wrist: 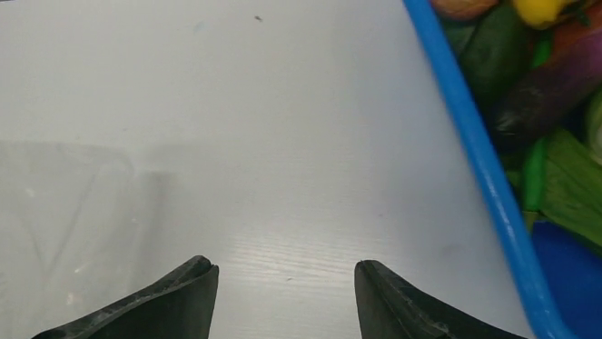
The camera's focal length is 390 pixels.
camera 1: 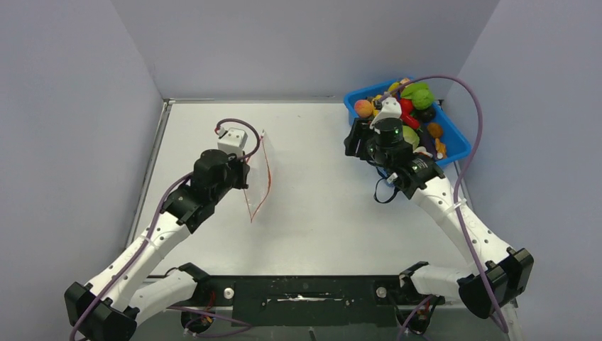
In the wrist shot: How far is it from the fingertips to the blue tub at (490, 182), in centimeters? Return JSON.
{"estimate_cm": 18.4}
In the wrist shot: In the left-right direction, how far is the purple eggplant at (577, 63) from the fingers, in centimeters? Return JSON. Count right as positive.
{"right_cm": 20.3}
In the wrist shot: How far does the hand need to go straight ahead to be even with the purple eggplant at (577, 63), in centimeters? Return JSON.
{"estimate_cm": 17.5}
